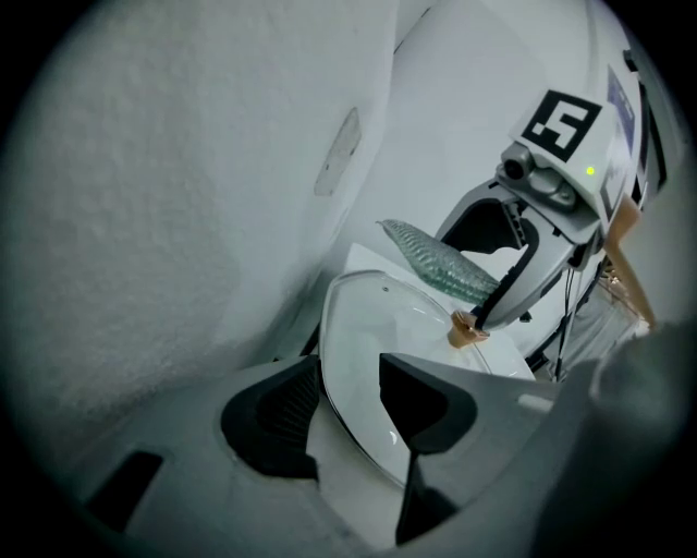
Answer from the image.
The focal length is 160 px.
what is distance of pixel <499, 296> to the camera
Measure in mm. About 93 mm from the camera.
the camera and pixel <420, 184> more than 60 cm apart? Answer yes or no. No.
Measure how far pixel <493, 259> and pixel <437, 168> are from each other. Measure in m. 0.299 m
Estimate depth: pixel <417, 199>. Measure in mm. Roughly 330 mm from the viewpoint.
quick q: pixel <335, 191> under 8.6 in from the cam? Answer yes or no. Yes.
